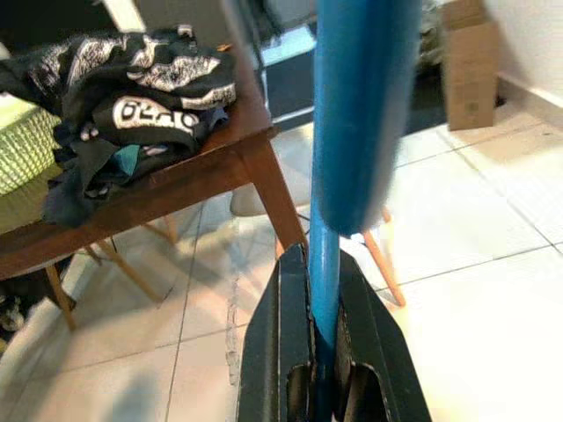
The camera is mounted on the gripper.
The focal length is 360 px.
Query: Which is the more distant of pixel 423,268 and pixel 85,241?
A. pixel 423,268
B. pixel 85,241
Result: A
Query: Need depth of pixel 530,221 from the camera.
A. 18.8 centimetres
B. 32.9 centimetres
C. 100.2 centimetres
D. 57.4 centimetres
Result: C
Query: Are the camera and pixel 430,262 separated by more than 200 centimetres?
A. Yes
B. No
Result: B
